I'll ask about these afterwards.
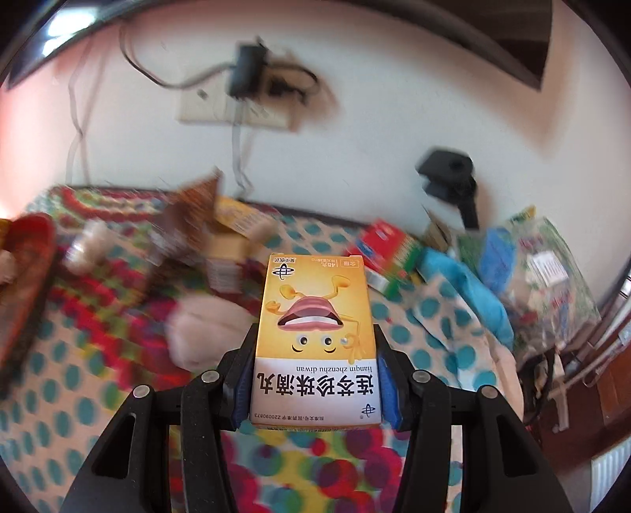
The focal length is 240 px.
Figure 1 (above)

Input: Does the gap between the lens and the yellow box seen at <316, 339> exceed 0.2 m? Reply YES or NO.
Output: NO
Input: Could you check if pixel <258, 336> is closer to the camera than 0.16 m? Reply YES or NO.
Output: YES
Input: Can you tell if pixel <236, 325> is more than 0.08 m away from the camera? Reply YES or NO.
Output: YES
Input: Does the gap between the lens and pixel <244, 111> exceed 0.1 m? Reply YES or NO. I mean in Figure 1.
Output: YES
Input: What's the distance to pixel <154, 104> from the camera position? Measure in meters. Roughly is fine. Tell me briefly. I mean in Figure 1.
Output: Looking through the camera, pixel <154, 104> is about 0.24 m away.
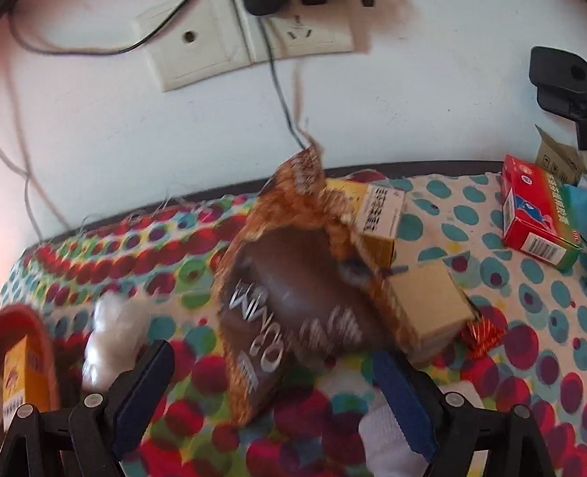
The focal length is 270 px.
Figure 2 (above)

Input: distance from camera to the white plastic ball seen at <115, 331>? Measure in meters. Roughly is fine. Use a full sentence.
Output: The camera sees the white plastic ball seen at <115, 331> at a depth of 0.13 m.
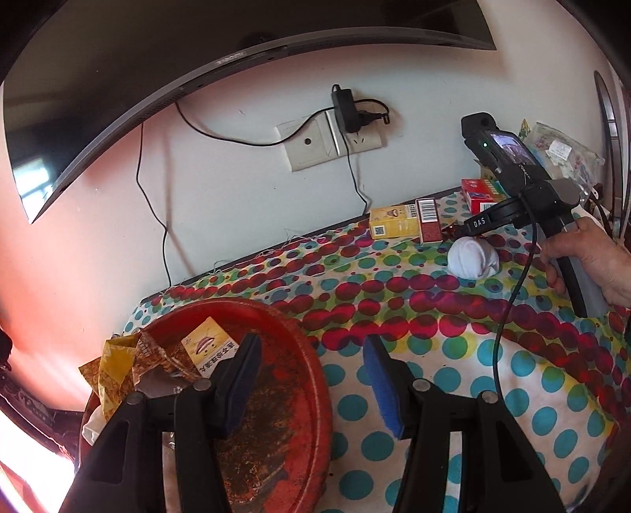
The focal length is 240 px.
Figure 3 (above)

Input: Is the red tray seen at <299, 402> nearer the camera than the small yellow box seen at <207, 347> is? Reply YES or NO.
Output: YES
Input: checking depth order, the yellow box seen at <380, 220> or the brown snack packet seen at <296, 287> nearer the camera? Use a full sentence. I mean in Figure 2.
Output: Out of the yellow box seen at <380, 220> and the brown snack packet seen at <296, 287>, closest to the camera is the brown snack packet.
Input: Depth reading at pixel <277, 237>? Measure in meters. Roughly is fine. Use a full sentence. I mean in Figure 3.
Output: Seen from the camera, pixel <277, 237> lies at a depth of 0.44 m.
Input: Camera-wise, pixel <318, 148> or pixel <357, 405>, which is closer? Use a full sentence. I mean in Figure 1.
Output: Of pixel <318, 148> and pixel <357, 405>, the camera is closer to pixel <357, 405>.
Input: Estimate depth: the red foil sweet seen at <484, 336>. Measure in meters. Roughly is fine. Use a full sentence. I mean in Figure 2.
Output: Along the camera's viewing axis, the red foil sweet seen at <484, 336> is 0.12 m out.
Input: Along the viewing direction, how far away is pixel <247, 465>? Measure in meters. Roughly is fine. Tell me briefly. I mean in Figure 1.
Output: In camera coordinates, pixel <247, 465> has a depth of 0.12 m.
